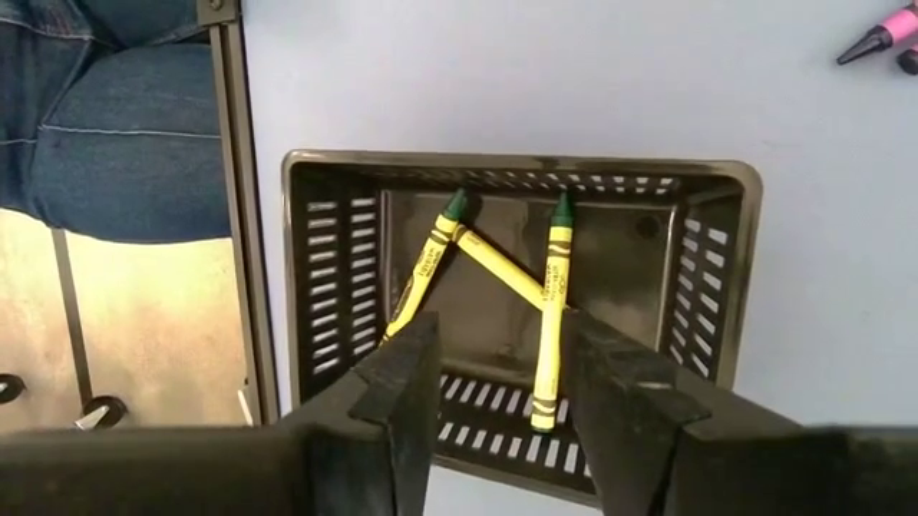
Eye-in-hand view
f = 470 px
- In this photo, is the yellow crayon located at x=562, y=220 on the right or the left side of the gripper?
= right
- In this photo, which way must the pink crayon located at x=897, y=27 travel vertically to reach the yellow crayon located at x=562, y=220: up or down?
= down
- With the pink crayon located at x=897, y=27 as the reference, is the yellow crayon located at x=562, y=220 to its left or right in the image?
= left
